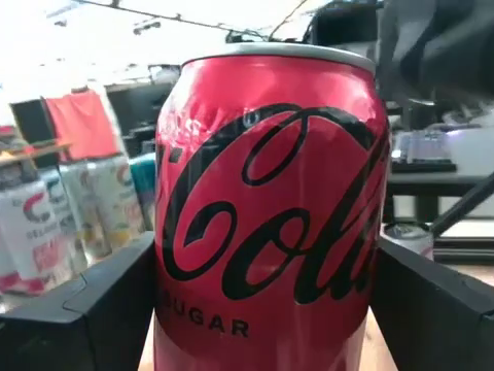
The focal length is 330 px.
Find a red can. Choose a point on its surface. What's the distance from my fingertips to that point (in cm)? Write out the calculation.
Where the fingertips would meet: at (261, 246), depth ~ 11.0 cm
Red can: at (274, 139), depth ~ 7.1 cm
Ahead = object depth - fingertip depth = 7.1 - 11.0 = -3.9 cm
Right of the fingertips ~ -0.1 cm
Down from the fingertips ~ -2.9 cm
Total distance = sqrt(ahead**2 + right**2 + down**2) = sqrt((-3.9)**2 + (-0.1)**2 + (-2.9)**2) = 4.9 cm
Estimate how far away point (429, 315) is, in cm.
7.2
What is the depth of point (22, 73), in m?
4.245
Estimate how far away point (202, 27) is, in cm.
467.9
